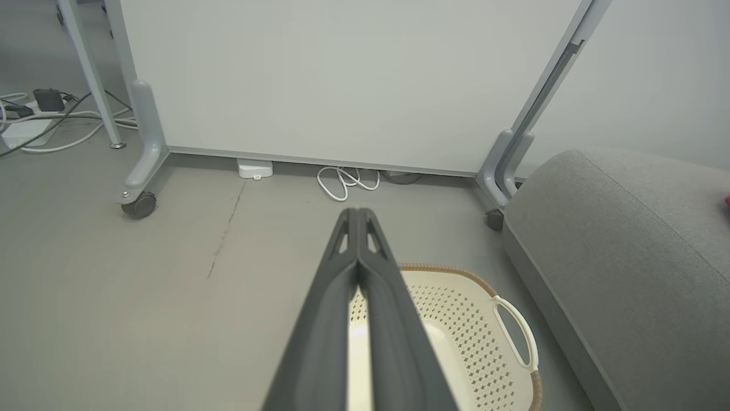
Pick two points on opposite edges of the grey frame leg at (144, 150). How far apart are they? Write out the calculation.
Actual span ≈ 24.1 cm
Edge pixels: (138, 197), (153, 94)
Apparent span = √((153 - 138)² + (197 - 94)²) = 104 px
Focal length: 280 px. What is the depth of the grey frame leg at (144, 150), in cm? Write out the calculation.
Depth = focal length · actual span / apparent span = 280 · 24.1 / 104 = 64.9 cm
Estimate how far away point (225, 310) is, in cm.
50.5
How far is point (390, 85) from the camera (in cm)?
68.3
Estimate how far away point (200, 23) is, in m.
0.545
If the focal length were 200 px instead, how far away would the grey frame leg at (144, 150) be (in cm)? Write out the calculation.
Depth = focal length · actual span / apparent span = 200 · 24.1 / 104 = 46.3 cm
